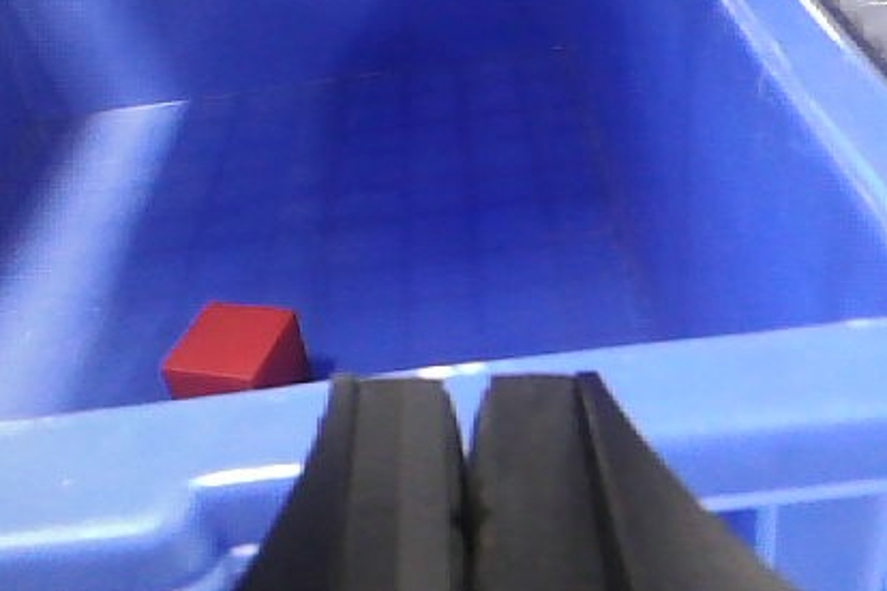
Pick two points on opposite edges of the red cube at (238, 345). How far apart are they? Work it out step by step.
Actual size ≈ 4.5 cm
Opposite edges: (170, 354), (301, 337)
Size in the image = √((301 − 170)² + (354 − 337)²) = 132 px
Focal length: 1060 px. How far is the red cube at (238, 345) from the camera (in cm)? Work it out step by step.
Depth = focal length × actual size ÷ size in the image = 1060 × 4.5 ÷ 132 = 36.1 cm
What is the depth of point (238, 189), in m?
0.52
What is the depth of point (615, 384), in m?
0.15
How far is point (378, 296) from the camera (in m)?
0.43
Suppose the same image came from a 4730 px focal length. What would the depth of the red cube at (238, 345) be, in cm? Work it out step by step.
Depth = focal length × actual size ÷ size in the image = 4730 × 4.5 ÷ 132 = 161.2 cm
